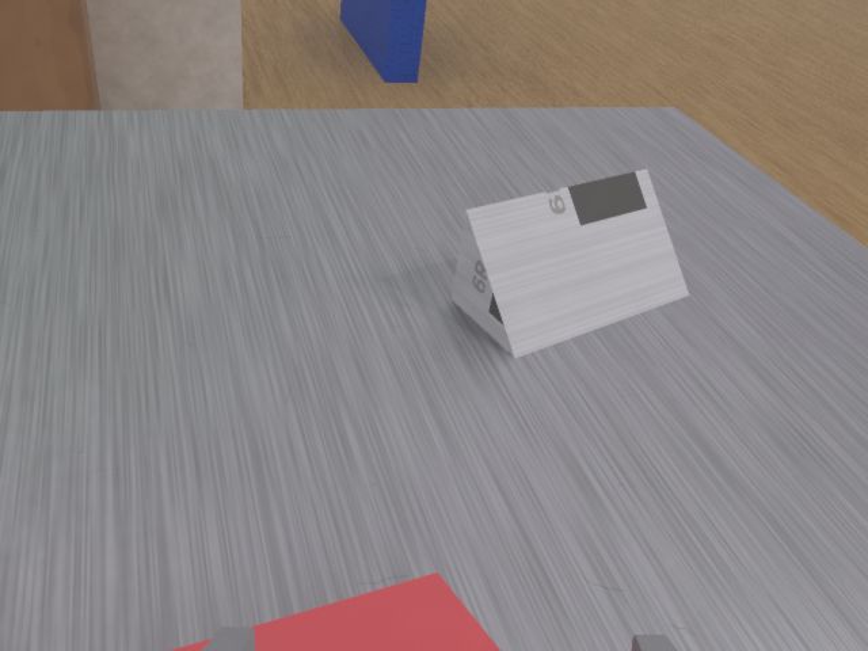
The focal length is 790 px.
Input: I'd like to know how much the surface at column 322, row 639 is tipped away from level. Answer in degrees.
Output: ~20°.
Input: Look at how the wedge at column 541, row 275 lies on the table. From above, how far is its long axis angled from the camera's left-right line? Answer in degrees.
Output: ~34°.
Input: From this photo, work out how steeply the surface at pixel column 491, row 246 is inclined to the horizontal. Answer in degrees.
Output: ~45°.
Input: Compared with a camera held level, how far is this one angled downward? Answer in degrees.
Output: ~37°.
